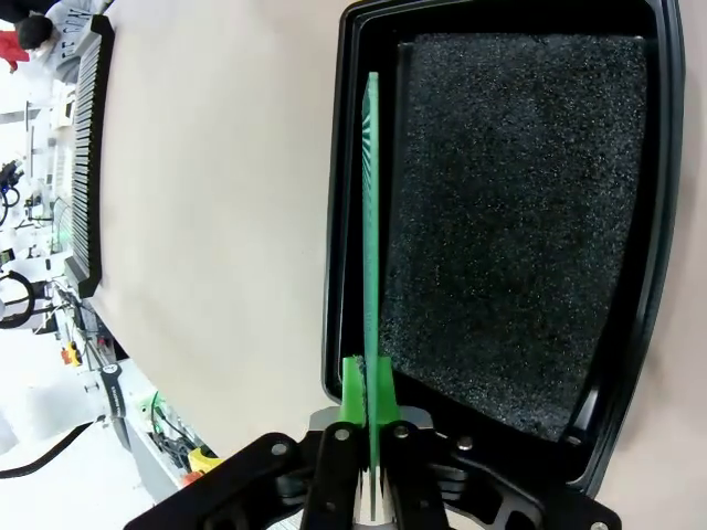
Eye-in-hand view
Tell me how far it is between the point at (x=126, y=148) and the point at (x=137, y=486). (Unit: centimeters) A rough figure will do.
330 centimeters

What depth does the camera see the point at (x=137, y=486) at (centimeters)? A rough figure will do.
262 centimeters

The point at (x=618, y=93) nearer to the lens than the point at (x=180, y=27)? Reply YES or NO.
YES

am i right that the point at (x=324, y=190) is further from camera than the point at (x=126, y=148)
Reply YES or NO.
NO

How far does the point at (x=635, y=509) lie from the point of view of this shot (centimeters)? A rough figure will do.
12 centimeters

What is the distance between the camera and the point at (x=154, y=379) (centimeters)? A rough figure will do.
47 centimeters

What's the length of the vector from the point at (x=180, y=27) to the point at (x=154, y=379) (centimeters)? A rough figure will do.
43 centimeters

